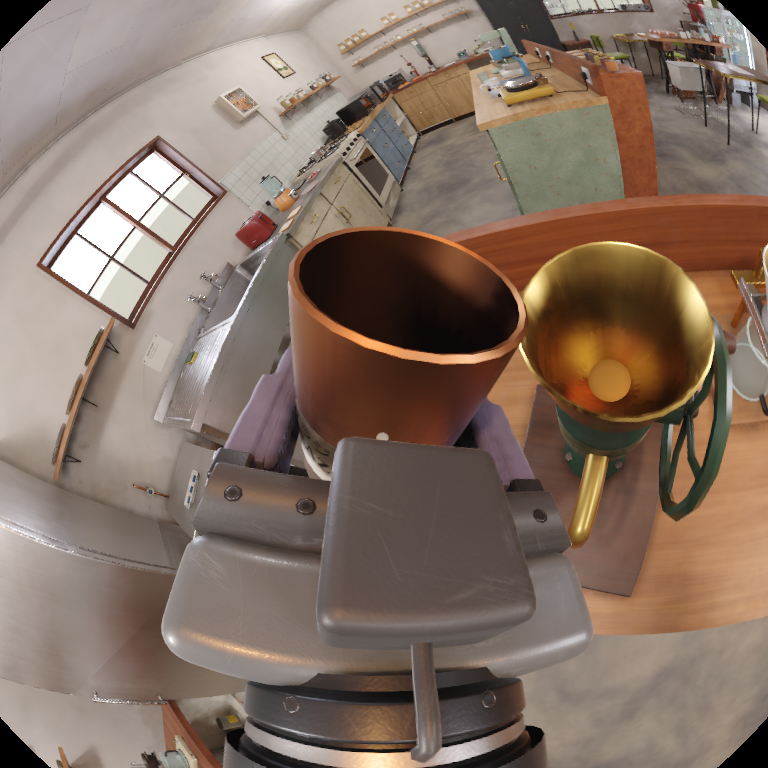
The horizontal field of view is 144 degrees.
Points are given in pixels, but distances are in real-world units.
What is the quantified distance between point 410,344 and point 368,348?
0.296ft

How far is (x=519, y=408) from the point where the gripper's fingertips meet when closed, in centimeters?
38.3

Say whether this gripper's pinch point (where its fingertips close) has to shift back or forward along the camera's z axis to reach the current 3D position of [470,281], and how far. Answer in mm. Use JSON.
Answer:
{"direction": "back", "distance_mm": 47}

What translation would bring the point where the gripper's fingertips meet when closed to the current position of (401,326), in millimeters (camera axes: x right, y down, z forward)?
(10, -25, -13)

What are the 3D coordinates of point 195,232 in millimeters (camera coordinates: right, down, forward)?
(-1319, -1060, 1679)

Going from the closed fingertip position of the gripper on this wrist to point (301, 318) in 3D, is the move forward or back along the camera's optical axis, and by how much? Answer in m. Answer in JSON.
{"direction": "back", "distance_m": 0.086}

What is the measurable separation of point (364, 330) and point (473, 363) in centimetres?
8.8

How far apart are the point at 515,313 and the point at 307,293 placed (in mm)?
69

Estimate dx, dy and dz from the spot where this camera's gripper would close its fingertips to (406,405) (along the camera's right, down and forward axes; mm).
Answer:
(7, 8, -82)

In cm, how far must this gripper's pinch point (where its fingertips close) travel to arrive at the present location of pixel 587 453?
19.7

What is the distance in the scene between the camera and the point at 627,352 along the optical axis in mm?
178

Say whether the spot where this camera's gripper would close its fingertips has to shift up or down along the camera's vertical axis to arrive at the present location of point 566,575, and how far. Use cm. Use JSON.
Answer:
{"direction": "down", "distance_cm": 4.8}

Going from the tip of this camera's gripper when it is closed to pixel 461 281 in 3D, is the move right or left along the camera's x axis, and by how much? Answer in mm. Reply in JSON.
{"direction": "right", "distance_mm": 32}

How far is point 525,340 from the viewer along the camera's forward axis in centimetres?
16.1

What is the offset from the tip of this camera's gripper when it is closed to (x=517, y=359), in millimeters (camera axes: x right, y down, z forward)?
(236, -41, 345)

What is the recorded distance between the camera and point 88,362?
1.035 m

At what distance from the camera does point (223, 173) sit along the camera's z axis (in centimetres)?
180.2

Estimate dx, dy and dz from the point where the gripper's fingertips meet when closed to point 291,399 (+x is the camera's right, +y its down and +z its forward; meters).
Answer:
(-0.033, 0.008, -0.046)

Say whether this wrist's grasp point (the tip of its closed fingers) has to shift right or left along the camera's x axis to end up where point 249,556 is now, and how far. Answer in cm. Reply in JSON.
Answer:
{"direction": "left", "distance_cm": 2.5}

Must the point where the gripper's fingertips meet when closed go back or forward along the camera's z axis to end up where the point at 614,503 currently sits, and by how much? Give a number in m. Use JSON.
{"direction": "forward", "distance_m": 0.145}
